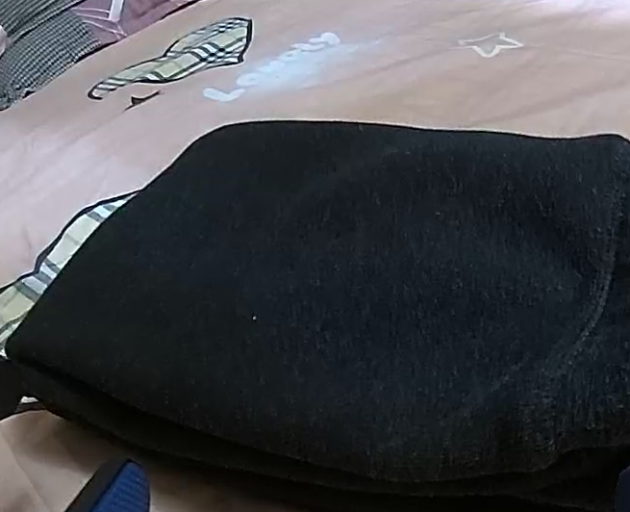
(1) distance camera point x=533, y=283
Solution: 15.3 cm
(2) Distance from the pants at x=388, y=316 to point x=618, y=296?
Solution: 6.2 cm
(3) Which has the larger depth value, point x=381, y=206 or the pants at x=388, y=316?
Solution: Point x=381, y=206
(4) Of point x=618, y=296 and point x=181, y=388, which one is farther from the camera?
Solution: Point x=181, y=388
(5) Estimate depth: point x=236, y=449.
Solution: 16.1 cm
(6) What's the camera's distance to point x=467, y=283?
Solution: 15.8 cm
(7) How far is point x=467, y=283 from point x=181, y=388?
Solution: 8.6 cm
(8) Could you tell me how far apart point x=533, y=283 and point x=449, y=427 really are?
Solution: 4.7 cm
